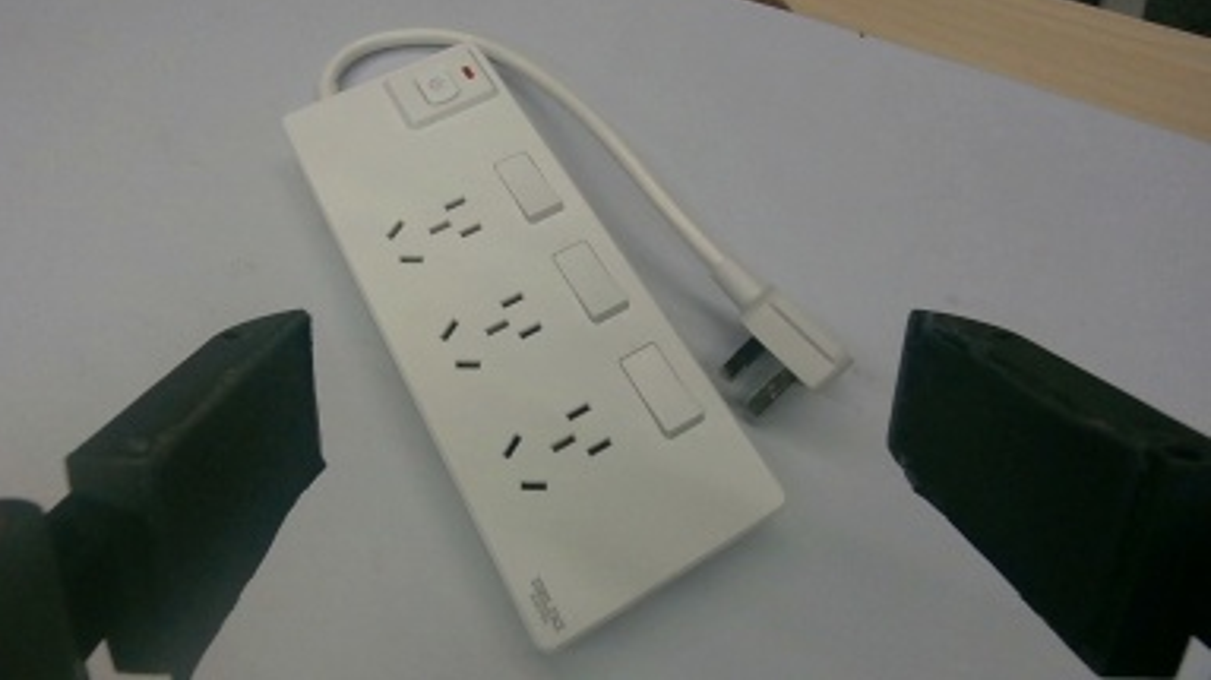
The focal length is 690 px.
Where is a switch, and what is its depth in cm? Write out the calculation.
Pixel: (678, 412)
Endpoints: (640, 352), (686, 428)
Size in pixels = sqrt((686 - 640)^2 + (428 - 352)^2) = 89 px
Actual size ≈ 2.8 cm
Depth = focal length * actual size / size in pixels = 690 * 2.8 / 89 = 21.7 cm
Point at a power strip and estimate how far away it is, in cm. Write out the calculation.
Pixel: (602, 463)
Endpoints: (411, 387), (635, 276)
Size in pixels = sqrt((635 - 411)^2 + (387 - 276)^2) = 250 px
Actual size ≈ 8.3 cm
Depth = focal length * actual size / size in pixels = 690 * 8.3 / 250 = 22.9 cm
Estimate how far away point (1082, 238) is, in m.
0.27
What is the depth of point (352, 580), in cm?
21.7
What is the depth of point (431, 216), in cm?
24.6
